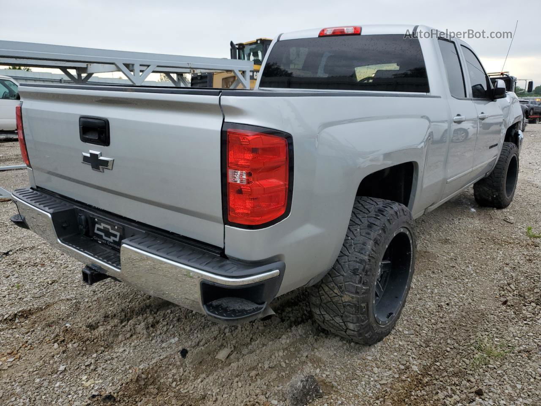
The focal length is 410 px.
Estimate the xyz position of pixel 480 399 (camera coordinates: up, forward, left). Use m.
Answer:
(-0.99, 2.05, -1.06)

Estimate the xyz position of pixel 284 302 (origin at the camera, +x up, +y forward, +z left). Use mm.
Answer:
(-703, 2867, -97)

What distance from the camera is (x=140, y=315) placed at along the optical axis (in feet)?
8.92

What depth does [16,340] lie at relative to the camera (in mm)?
2465

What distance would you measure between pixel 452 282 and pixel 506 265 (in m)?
0.68

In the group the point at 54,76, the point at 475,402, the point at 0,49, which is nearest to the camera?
the point at 475,402

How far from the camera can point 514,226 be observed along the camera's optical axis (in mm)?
4609

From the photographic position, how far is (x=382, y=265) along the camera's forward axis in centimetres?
263

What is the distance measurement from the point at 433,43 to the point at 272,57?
153 centimetres

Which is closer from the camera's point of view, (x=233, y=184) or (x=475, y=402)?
(x=233, y=184)

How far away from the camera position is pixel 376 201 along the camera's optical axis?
7.80 feet

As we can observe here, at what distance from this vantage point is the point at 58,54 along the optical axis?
5.89m

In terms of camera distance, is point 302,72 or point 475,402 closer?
point 475,402

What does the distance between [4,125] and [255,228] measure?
492 inches

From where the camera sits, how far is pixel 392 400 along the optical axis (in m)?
2.04

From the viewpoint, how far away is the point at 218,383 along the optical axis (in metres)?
2.12

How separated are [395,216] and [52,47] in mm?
5719

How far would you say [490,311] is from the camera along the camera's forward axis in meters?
2.85

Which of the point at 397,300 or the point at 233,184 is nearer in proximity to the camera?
the point at 233,184

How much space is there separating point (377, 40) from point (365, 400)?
2694 mm

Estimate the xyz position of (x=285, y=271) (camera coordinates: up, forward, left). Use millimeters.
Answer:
(-301, 1782, -66)

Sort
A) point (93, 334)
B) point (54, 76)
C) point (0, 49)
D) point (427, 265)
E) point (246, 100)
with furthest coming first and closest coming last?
1. point (54, 76)
2. point (0, 49)
3. point (427, 265)
4. point (93, 334)
5. point (246, 100)

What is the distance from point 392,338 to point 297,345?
62 centimetres
